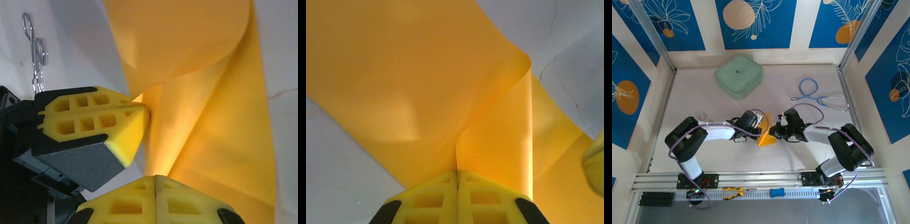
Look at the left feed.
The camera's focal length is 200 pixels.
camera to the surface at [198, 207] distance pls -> approximately 6.7 centimeters
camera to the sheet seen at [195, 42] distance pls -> approximately 9.6 centimeters
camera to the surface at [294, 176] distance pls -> approximately 7.6 centimeters
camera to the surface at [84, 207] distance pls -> approximately 6.4 centimeters
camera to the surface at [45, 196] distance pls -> approximately 12.8 centimeters
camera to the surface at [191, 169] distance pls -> approximately 12.2 centimeters
